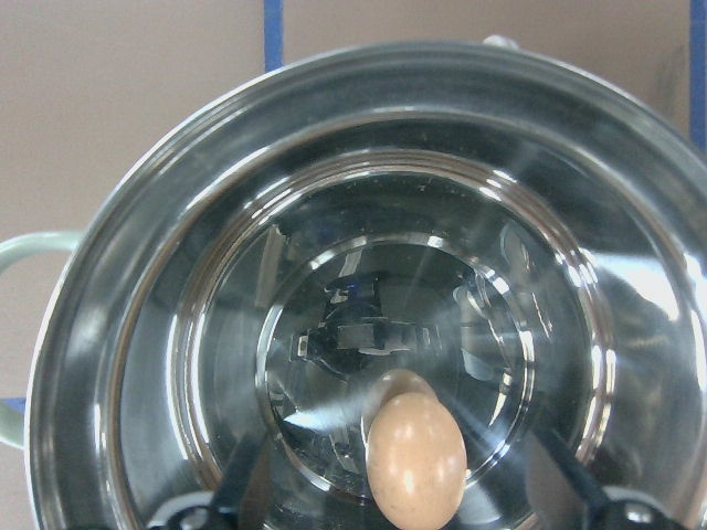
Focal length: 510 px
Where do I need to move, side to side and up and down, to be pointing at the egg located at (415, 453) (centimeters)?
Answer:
right 1.2cm, down 2.5cm
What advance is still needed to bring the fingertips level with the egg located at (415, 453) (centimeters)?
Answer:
about 4.9cm
